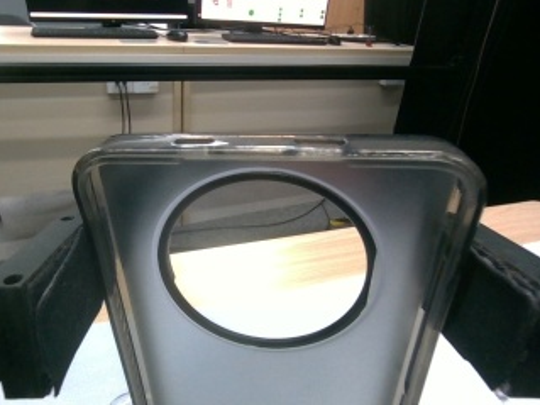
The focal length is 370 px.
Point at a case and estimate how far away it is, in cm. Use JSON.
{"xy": [405, 185], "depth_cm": 6.8}
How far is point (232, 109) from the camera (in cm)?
145.3
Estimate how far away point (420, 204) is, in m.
0.069
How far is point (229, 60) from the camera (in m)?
1.064
